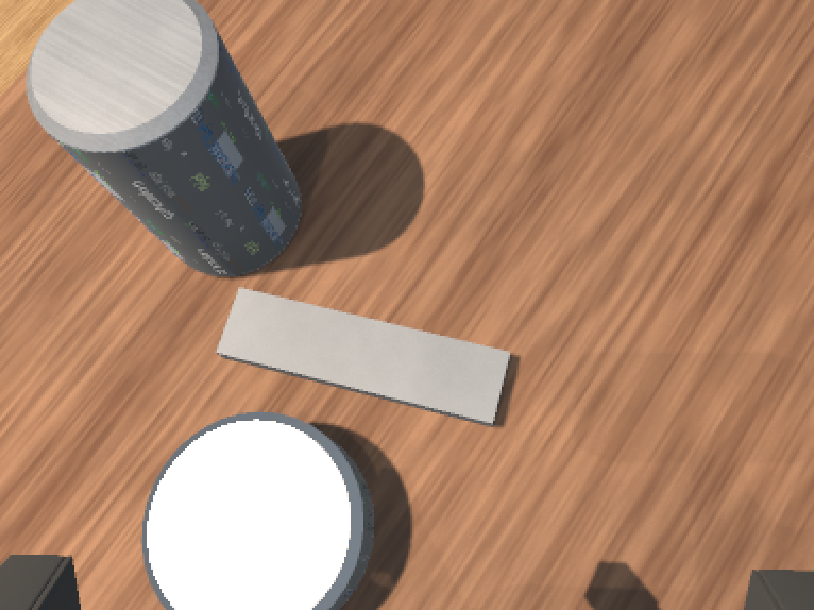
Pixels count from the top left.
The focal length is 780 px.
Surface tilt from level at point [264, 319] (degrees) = 0
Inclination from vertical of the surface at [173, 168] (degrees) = 0
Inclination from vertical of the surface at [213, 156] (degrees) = 0
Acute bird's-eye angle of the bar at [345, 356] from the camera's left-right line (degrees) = 16
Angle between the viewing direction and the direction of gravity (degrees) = 19
